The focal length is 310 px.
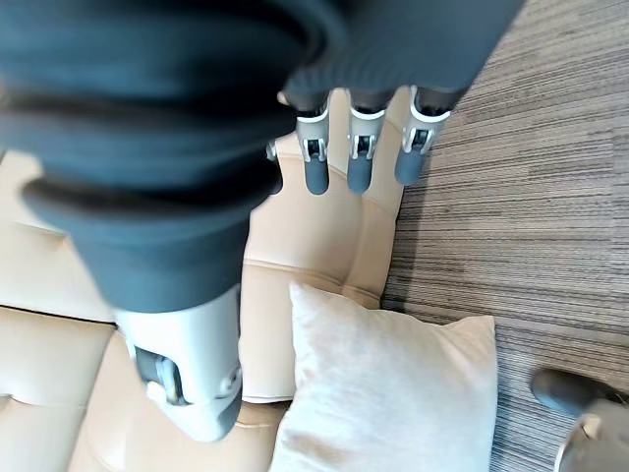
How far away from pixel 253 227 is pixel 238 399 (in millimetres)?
410

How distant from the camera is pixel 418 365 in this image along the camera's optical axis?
0.437 metres

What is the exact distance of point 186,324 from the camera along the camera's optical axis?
0.073 m

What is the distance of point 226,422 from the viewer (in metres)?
0.094

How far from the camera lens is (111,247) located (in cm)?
6.1

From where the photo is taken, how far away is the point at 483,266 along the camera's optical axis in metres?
0.616

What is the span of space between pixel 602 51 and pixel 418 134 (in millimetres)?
747

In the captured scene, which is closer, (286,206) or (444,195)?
(286,206)

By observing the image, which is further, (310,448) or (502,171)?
(502,171)

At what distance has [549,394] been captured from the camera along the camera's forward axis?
1.578ft

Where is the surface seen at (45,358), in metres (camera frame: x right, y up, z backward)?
(-0.616, -0.261, -0.750)

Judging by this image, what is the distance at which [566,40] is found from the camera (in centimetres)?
61.7

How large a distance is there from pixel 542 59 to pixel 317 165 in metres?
0.775

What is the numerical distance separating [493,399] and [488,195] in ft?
1.277

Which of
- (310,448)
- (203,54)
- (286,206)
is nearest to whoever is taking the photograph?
(203,54)

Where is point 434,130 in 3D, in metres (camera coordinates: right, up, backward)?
(0.059, 0.053, -0.137)

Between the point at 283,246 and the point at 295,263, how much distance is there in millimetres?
32

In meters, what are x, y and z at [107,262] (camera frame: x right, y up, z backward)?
(-0.039, -0.002, -0.064)

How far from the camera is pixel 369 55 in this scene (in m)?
0.065

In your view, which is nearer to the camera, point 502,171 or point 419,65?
point 419,65

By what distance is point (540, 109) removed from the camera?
0.619 m

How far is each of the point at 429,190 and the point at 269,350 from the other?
533 millimetres

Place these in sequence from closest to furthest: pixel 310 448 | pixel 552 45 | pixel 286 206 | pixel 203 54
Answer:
pixel 203 54 → pixel 310 448 → pixel 286 206 → pixel 552 45
